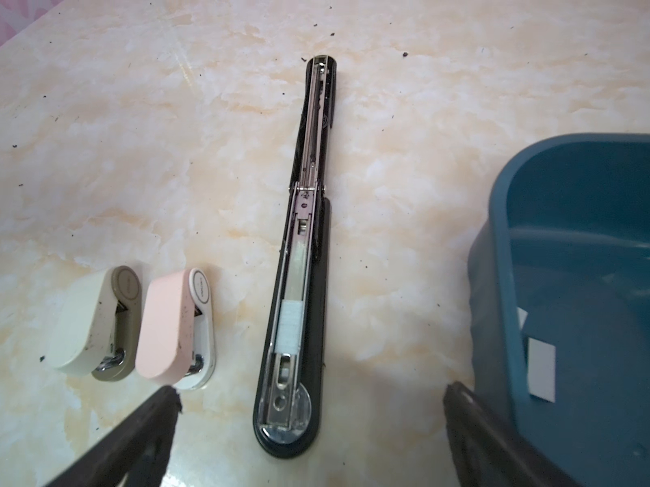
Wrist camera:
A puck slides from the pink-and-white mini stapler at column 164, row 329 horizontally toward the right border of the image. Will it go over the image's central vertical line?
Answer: yes
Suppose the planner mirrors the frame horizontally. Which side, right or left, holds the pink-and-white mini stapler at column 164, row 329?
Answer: right
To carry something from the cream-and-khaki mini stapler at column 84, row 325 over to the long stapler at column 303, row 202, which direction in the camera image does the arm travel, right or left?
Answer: right
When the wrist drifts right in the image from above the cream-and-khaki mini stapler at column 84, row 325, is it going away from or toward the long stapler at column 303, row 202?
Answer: toward
